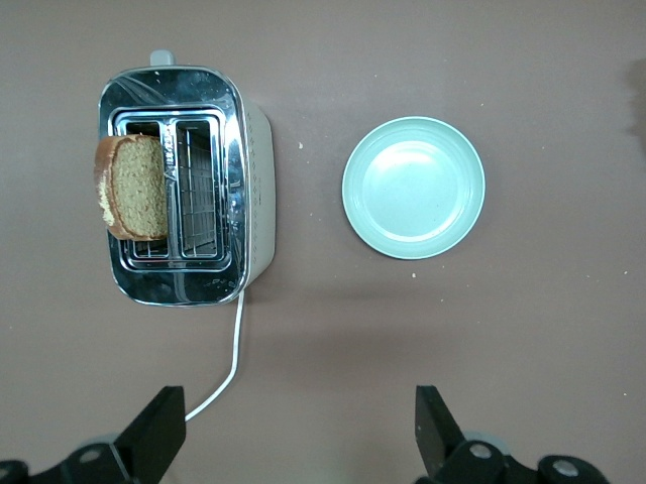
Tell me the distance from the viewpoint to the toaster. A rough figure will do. 16 inches.
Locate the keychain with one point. No keychain in view.
